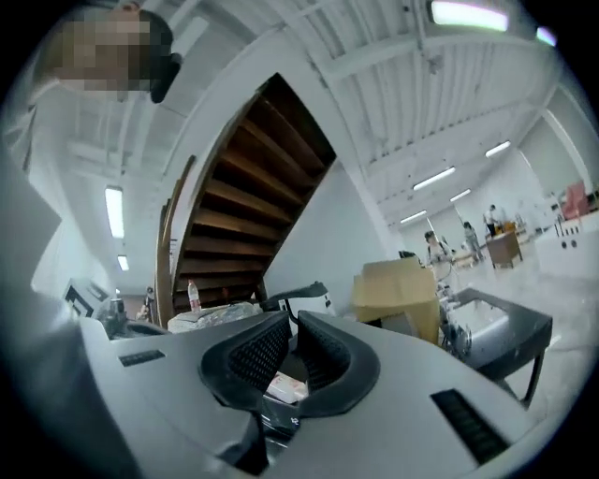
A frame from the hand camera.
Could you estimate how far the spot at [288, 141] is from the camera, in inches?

The camera is 46.7 in from the spot at [288, 141].

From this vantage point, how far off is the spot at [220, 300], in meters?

It's roughly 1.638 m from the lens.

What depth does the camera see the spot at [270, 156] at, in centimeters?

I'd say 113.4 cm.

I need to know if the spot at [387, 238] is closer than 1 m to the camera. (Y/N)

N

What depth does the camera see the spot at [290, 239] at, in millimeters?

Somewhere near 1907 mm.

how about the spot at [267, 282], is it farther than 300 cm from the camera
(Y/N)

N

